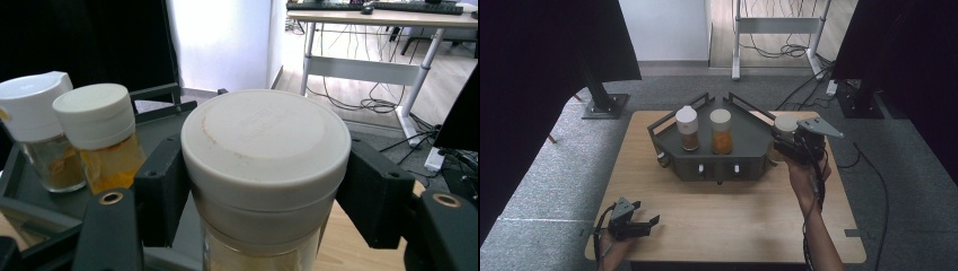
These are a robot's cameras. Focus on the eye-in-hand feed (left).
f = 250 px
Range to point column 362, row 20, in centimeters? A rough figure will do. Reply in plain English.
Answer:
Seen from the camera, point column 362, row 20 lies at a depth of 131 cm.
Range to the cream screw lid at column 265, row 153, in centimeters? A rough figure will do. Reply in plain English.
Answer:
Seen from the camera, the cream screw lid at column 265, row 153 lies at a depth of 7 cm.
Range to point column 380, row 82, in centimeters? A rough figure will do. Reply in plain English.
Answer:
Seen from the camera, point column 380, row 82 lies at a depth of 174 cm.
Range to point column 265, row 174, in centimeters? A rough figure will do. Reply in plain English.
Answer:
Seen from the camera, point column 265, row 174 lies at a depth of 6 cm.
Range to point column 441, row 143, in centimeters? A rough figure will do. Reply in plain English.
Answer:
Seen from the camera, point column 441, row 143 lies at a depth of 124 cm.
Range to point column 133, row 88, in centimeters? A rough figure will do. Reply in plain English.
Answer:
Seen from the camera, point column 133, row 88 lies at a depth of 148 cm.
